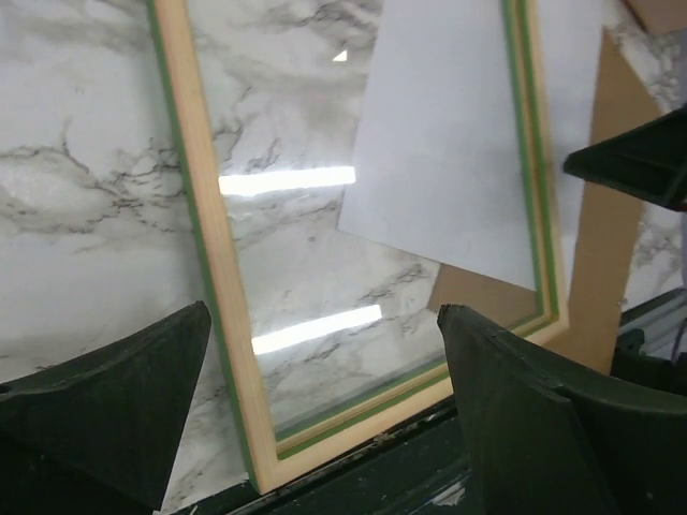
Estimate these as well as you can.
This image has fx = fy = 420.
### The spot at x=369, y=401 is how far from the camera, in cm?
~31.6 centimetres

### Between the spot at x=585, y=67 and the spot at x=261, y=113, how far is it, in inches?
~16.4 inches

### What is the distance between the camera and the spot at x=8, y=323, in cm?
~20.0 centimetres

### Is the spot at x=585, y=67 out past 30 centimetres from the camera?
Yes

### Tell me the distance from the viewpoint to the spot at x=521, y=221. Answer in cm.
~42.0 centimetres

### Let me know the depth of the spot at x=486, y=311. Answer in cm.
~39.5 centimetres

